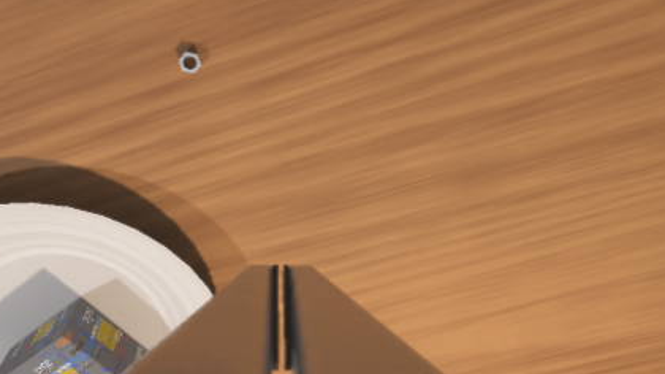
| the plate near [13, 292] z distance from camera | 12.0 in |
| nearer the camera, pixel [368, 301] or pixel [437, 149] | Pixel [437, 149] |
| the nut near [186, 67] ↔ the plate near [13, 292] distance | 7.2 in |
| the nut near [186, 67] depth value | 9.9 in |
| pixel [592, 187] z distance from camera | 12.3 in |
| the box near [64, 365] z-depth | 11.6 in |
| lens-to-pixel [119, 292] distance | 12.3 in |
